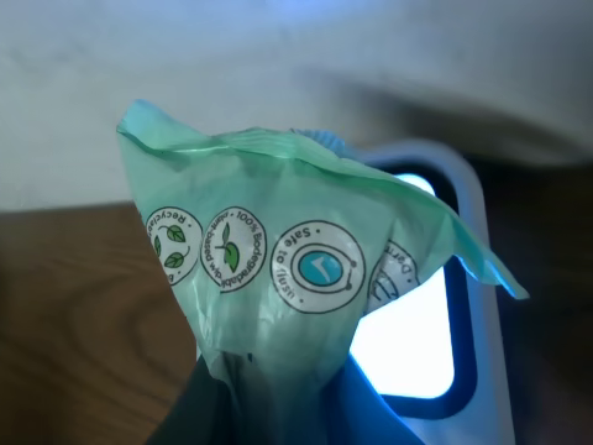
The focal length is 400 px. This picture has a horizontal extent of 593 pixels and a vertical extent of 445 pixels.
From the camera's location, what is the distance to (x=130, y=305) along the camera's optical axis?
0.969 feet

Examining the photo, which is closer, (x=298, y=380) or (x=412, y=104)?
(x=298, y=380)

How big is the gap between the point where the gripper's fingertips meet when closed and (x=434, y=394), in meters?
0.07

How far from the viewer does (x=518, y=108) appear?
0.18 metres

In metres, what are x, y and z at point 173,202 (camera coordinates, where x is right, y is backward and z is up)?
(-0.026, -0.081, 0.004)

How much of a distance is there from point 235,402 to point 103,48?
0.600 ft

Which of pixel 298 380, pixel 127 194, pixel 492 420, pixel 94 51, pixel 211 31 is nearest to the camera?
pixel 298 380

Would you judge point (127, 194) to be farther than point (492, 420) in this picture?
Yes

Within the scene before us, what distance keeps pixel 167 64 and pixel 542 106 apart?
16.8cm

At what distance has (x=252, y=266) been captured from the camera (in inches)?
2.82

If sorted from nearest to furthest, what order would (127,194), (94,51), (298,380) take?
(298,380) < (94,51) < (127,194)

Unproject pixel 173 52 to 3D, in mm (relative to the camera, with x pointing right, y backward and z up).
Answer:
(-57, -180, 78)

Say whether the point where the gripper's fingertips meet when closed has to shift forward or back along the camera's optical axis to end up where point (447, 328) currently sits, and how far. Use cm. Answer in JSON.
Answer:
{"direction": "forward", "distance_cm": 3.9}

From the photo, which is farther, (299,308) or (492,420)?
(492,420)

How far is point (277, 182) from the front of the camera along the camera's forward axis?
3.08 inches

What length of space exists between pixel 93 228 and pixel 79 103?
0.16 meters

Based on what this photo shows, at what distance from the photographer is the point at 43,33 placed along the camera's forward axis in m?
0.18

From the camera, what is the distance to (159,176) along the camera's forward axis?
0.280 ft

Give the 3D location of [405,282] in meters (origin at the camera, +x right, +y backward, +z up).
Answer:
(0.020, -0.078, -0.011)

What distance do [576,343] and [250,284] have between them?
6.59 inches

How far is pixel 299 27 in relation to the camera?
0.16 meters

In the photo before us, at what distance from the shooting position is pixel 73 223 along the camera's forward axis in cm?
37.4

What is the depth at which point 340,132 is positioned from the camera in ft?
0.69

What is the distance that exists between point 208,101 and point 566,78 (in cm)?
15.8

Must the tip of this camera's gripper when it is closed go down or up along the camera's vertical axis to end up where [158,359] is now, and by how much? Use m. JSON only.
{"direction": "down", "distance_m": 0.058}

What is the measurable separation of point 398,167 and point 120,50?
140 mm

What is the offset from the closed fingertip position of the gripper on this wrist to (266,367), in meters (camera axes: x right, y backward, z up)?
(0.003, 0.027, 0.010)
